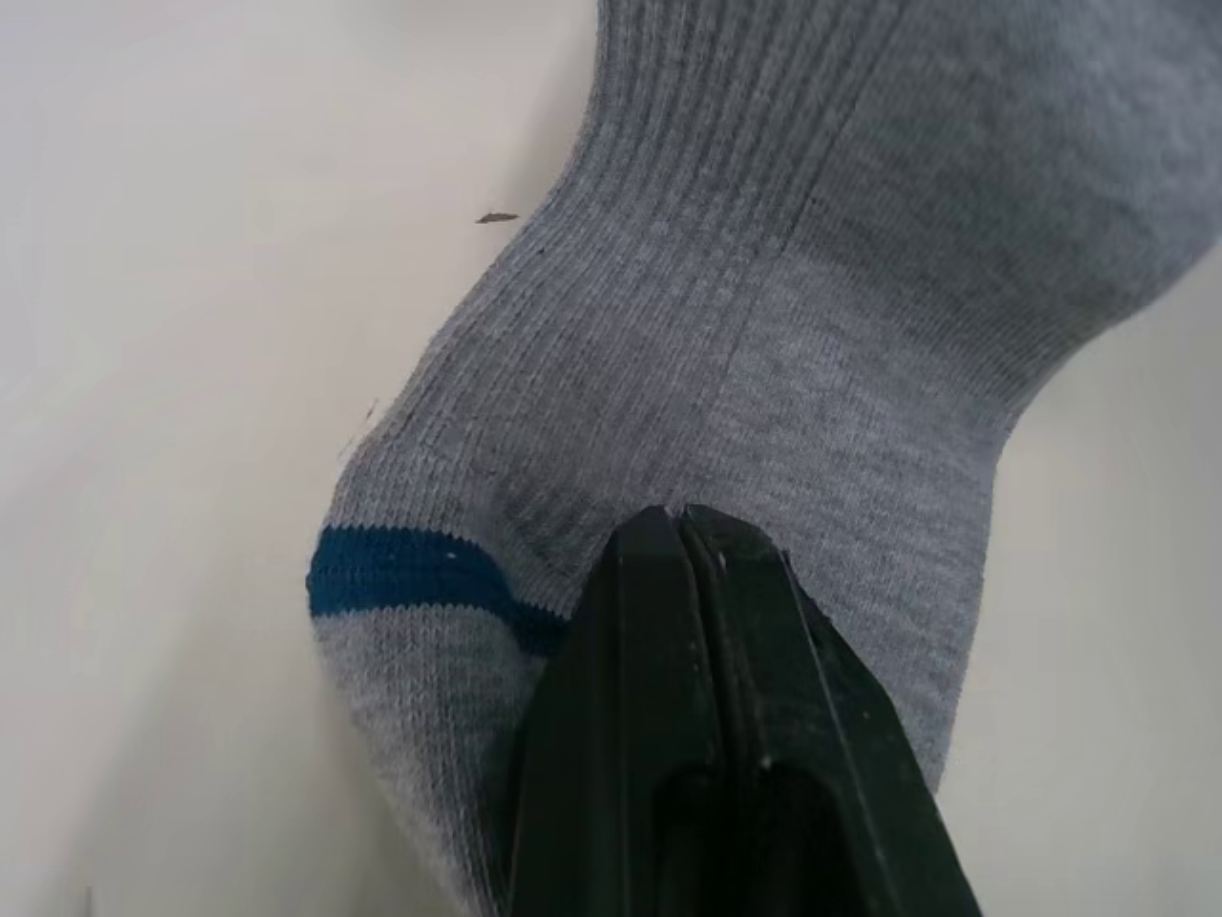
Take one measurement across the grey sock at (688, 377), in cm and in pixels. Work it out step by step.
Real span ~ 7.2 cm
Edge pixels: (487, 274), (985, 530)
Apparent span = sqrt((985 - 487)**2 + (530 - 274)**2) = 560 px
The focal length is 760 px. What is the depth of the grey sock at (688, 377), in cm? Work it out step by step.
Depth = focal length * real span / apparent span = 760 * 7.2 / 560 = 9.8 cm
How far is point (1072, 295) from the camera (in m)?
0.10
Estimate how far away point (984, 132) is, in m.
0.09
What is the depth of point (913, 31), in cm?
8.4
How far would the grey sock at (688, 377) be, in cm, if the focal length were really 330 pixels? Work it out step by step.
Depth = focal length * real span / apparent span = 330 * 7.2 / 560 = 4.2 cm
